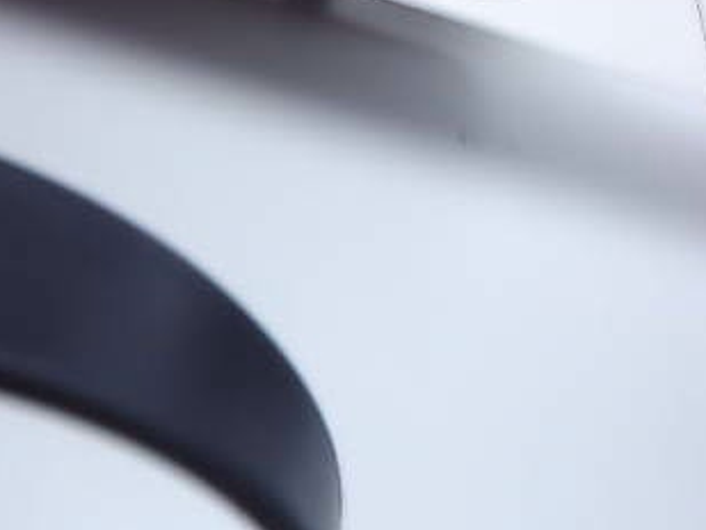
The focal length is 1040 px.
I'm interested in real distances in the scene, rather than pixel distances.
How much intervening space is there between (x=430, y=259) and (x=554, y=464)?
8.9cm

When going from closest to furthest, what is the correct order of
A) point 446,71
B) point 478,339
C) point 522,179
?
point 478,339
point 522,179
point 446,71

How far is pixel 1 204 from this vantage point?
9.8 centimetres

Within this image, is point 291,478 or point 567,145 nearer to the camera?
point 291,478

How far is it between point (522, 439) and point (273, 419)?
0.208 metres

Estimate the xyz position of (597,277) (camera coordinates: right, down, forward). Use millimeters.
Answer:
(87, 5, 374)

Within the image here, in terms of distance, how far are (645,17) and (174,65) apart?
272 millimetres

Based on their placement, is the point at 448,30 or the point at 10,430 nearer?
the point at 10,430

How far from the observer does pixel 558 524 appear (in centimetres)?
28.3

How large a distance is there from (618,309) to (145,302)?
28.5cm

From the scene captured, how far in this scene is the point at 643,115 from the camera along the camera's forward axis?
0.477 metres

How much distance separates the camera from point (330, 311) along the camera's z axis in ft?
1.063

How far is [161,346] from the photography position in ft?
0.324

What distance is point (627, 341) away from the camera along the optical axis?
0.351m

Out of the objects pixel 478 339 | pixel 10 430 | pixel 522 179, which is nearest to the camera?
pixel 10 430

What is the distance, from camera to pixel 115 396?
9.1 centimetres

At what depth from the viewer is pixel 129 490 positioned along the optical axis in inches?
10.07

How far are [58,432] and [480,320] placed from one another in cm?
14.2

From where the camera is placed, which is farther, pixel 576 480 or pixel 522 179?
pixel 522 179

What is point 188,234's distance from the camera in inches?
13.19

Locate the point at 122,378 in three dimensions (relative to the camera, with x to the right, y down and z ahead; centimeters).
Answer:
(-2.1, 1.0, 9.2)

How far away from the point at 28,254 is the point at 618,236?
329 millimetres

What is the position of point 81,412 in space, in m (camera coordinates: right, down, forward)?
(-0.024, 0.013, 0.089)
